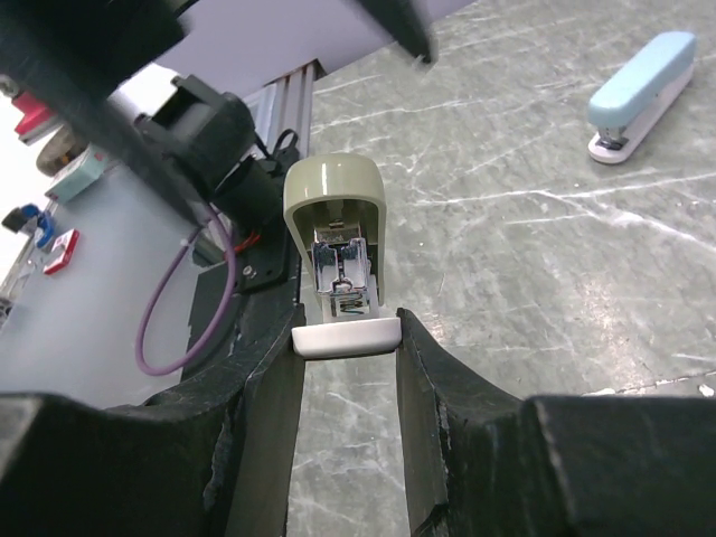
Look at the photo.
The surface at (672, 363) is at a depth of 23.8 centimetres.
The surface at (165, 81) is at a depth of 36.7 centimetres.
The surface at (150, 30) is at a depth of 15.5 centimetres.
The surface at (686, 344) is at a depth of 24.0 centimetres.
